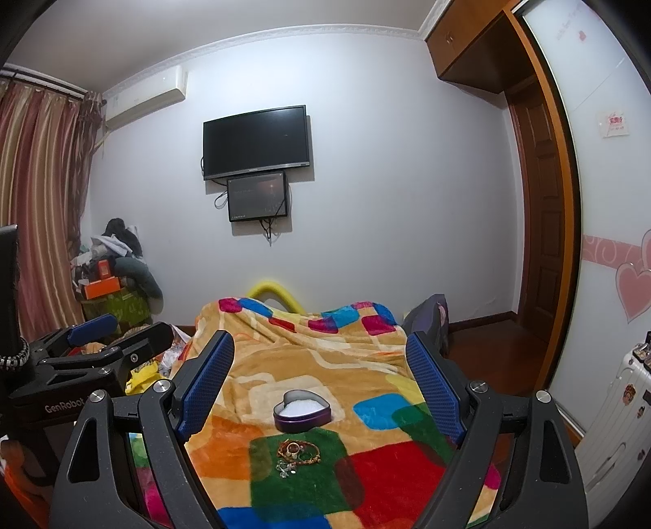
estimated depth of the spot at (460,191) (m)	1.58
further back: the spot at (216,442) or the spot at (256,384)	spot at (256,384)
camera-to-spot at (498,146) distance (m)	1.49
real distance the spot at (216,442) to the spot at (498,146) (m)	2.40
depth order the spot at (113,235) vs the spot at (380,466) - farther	spot at (113,235)
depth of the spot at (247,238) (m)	1.66
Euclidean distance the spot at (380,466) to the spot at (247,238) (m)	1.58
